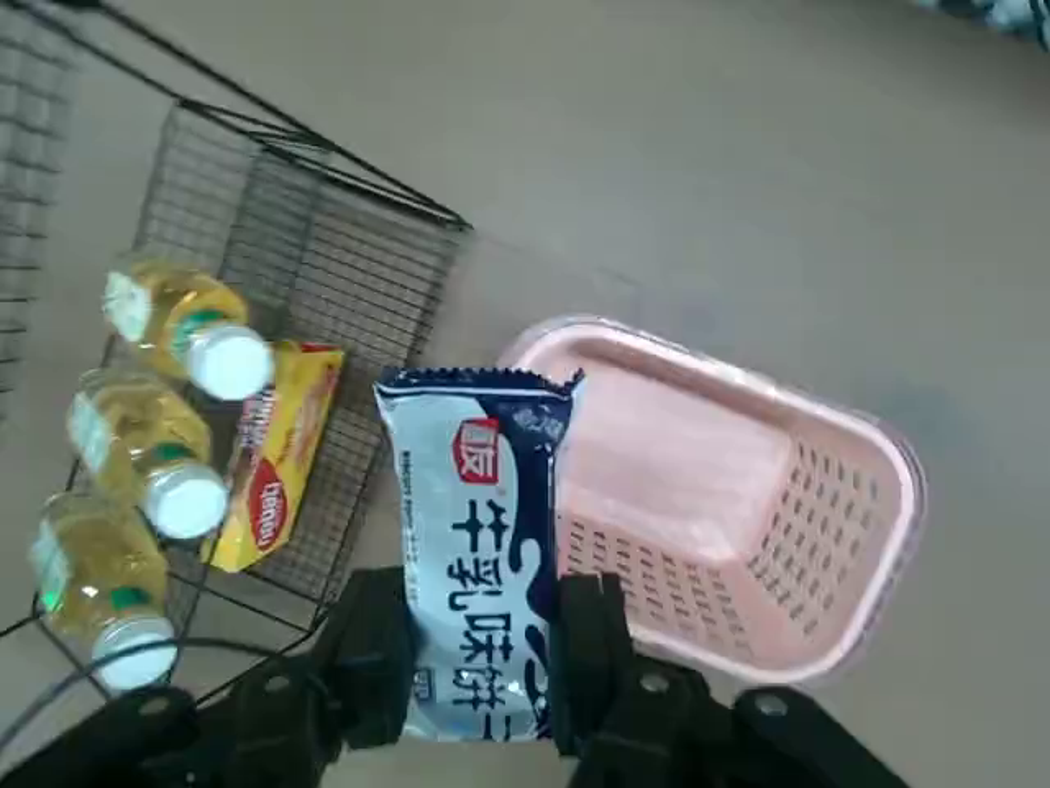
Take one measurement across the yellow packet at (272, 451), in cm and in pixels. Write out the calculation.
True span ≈ 20.1 cm
Endpoints: (236, 570), (305, 344)
Apparent span = √((305 - 236)² + (570 - 344)²) = 236 px
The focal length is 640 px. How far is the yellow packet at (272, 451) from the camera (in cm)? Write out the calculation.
Distance from the camera = focal length × true span / apparent span = 640 × 20.1 / 236 = 54.5 cm
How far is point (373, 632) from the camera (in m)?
0.114
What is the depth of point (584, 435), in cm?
59.0
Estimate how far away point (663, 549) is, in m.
0.590
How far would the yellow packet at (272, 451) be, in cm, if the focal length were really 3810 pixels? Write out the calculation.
Distance from the camera = focal length × true span / apparent span = 3810 × 20.1 / 236 = 324.5 cm
